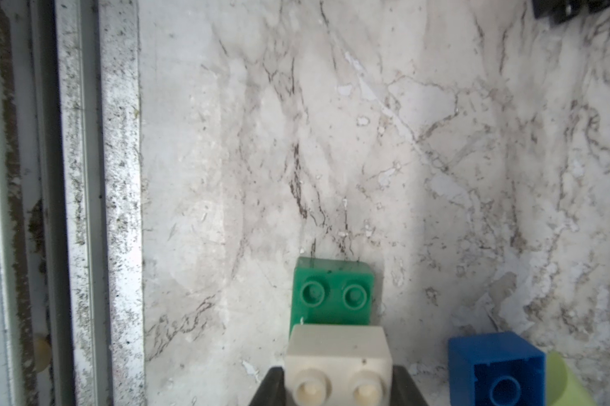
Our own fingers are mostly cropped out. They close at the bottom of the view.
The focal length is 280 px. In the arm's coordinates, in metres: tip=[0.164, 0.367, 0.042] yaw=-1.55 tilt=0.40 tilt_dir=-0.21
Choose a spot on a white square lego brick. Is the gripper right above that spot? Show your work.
White square lego brick: pixel (338, 404)
Where the gripper would land: (331, 385)
Gap right in the image ≈ 0.001 m
Gap up in the image ≈ 0.003 m
Image right, in the arm's axes = (cos(yaw), sin(yaw)) = (cos(-1.55), sin(-1.55)) = (0.021, -1.000)
Image up, in the arm's axes = (-sin(yaw), cos(yaw)) = (1.000, 0.021)
Move = gap right × image right + gap up × image up = 0.001 × (0.021, -1.000) + 0.003 × (1.000, 0.021) = (0.003, -0.001) m
New position = tip + move = (0.164, 0.367) + (0.003, -0.001) = (0.167, 0.366) m
Length of the move = √(0.003² + (-0.001)²) = 0.003 m
Lined up (within 0.02 m)? 0.003 < 0.02, so yes
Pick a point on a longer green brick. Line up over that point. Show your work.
Longer green brick: pixel (332, 294)
Where the gripper would land: (331, 385)
Gap right in the image ≈ 0.001 m
Gap up in the image ≈ 0.024 m
Image right, in the arm's axes = (cos(yaw), sin(yaw)) = (cos(-1.55), sin(-1.55)) = (0.021, -1.000)
Image up, in the arm's axes = (-sin(yaw), cos(yaw)) = (1.000, 0.021)
Move = gap right × image right + gap up × image up = 0.001 × (0.021, -1.000) + 0.024 × (1.000, 0.021) = (0.024, 0.000) m
New position = tip + move = (0.164, 0.367) + (0.024, 0.000) = (0.188, 0.367) m
Length of the move = √(0.024² + 0.000²) = 0.024 m
Already lined up (within 0.02 m)? 0.024 ≥ 0.02, so no
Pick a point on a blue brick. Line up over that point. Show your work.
Blue brick: pixel (496, 382)
Where the gripper would land: (331, 385)
Gap right in the image ≈ 0.070 m
Gap up in the image ≈ -0.010 m
Image right, in the arm's axes = (cos(yaw), sin(yaw)) = (cos(-1.55), sin(-1.55)) = (0.021, -1.000)
Image up, in the arm's axes = (-sin(yaw), cos(yaw)) = (1.000, 0.021)
Move = gap right × image right + gap up × image up = 0.070 × (0.021, -1.000) + (-0.010) × (1.000, 0.021) = (-0.009, -0.070) m
New position = tip + move = (0.164, 0.367) + (-0.009, -0.070) = (0.155, 0.297) m
Length of the move = √((-0.009)² + (-0.070)²) = 0.071 m
Already lined up (within 0.02 m)? 0.071 ≥ 0.02, so no
